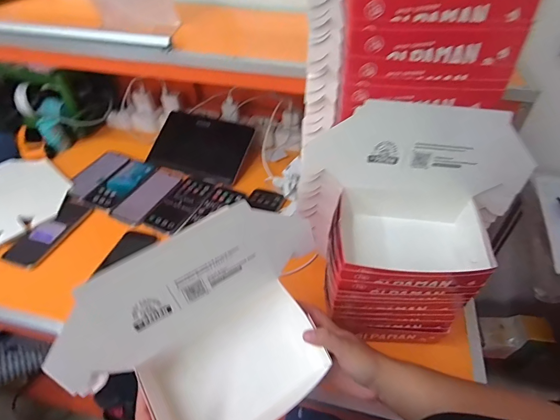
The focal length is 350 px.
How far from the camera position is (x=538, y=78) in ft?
3.08

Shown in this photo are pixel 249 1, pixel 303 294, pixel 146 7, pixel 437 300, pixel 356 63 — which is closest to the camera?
pixel 356 63

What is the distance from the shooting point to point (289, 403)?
44.3cm

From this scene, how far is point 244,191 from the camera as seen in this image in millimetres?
815

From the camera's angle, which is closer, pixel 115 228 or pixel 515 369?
pixel 115 228

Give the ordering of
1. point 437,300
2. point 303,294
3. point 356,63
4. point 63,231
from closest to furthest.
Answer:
point 356,63 → point 437,300 → point 303,294 → point 63,231

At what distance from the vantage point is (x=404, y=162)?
1.427 feet

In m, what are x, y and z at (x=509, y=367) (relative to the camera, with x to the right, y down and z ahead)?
(0.804, 0.551, 1.230)

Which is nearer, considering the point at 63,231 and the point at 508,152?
the point at 508,152

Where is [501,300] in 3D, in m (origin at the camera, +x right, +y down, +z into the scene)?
(0.816, 0.333, 1.287)

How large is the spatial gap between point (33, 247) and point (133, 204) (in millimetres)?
199

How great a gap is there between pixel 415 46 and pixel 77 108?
2.843 ft

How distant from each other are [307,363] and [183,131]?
0.69 m

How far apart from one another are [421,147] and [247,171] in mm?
501

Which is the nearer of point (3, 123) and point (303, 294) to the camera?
point (303, 294)

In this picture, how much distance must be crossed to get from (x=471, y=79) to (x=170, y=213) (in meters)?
0.61

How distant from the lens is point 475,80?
14.67 inches

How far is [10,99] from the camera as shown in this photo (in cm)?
95.2

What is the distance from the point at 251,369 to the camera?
1.490ft

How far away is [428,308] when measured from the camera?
476 mm

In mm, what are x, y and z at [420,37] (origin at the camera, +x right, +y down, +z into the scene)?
(146, -178, 352)

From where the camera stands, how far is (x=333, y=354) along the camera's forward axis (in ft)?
1.29

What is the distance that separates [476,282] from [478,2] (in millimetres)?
303
